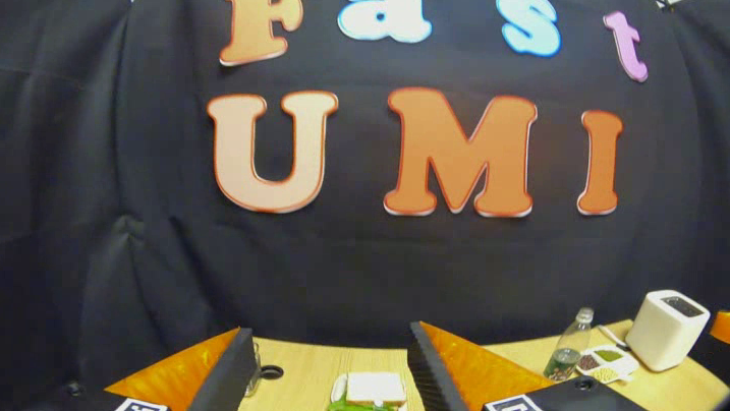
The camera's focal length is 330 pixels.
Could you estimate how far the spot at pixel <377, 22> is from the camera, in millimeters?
653
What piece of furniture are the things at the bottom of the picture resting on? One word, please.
Table
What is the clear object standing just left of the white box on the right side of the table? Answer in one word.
Bottle
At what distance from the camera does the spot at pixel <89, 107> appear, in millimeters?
508
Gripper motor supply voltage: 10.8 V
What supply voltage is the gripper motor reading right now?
10.8 V
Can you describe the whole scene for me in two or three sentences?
A black cloth backdrop hangs behind a light wood surface, with large colourful letters on it spelling "Fast UMI". On the surface are a clear bottle, a small divided dish, a white box-like object, and something white and green near the middle. Two orange and black gripper fingers reach in from the bottom of the view.
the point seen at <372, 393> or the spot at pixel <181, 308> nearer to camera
point seen at <372, 393>
